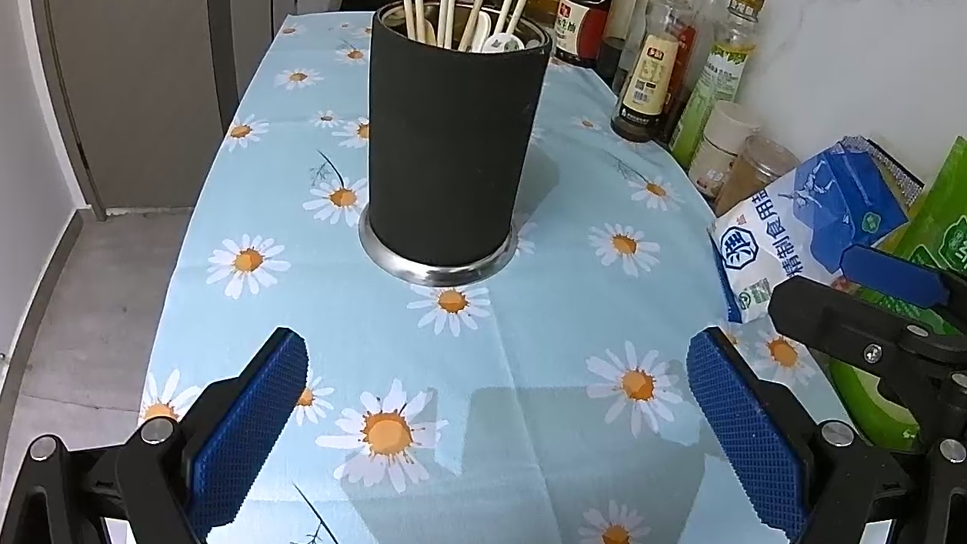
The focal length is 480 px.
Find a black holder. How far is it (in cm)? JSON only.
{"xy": [457, 141], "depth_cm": 26.1}
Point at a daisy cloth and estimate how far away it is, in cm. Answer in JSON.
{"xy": [576, 165], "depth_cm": 46.9}
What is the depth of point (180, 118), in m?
1.25
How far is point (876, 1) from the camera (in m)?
0.29
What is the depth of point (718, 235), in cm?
38.8
